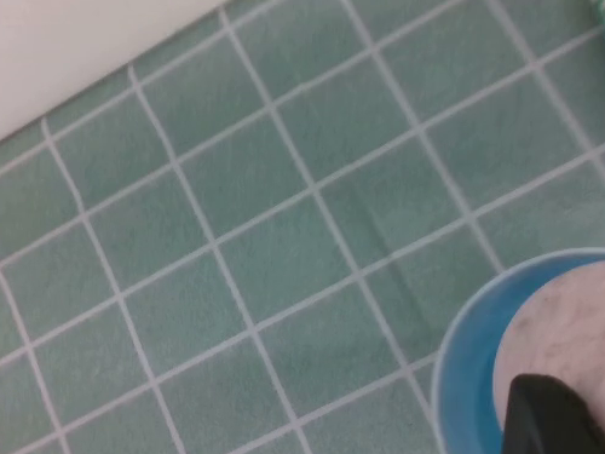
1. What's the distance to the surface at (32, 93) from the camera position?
Looks like 0.34 m.
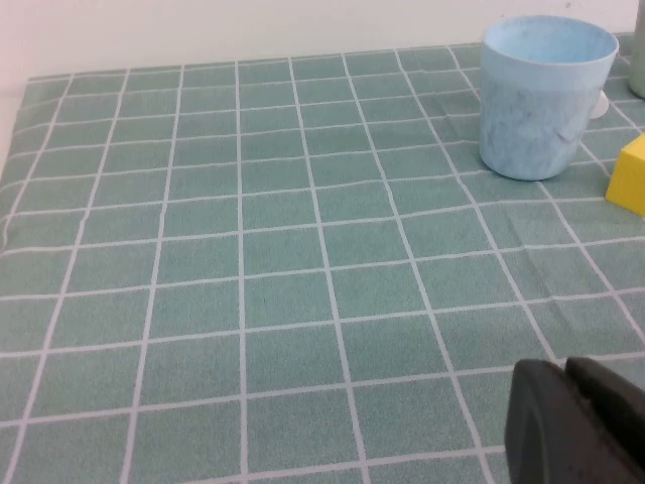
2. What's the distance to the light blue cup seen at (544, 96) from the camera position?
Looks like 0.36 m.
